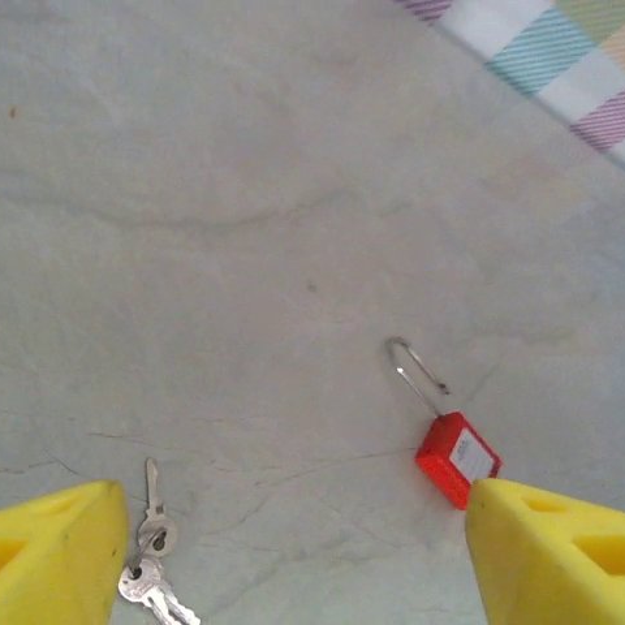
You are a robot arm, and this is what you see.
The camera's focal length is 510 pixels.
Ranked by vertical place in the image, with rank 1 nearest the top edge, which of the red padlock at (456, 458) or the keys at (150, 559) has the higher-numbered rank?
The keys
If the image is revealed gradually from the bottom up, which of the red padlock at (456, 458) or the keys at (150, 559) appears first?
The keys
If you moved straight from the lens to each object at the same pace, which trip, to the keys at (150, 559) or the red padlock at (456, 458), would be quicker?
The keys
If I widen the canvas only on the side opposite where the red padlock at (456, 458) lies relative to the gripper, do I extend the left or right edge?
Left
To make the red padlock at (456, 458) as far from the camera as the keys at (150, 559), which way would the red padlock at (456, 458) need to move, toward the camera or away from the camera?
Toward the camera
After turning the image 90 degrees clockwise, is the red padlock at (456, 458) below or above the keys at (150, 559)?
Below
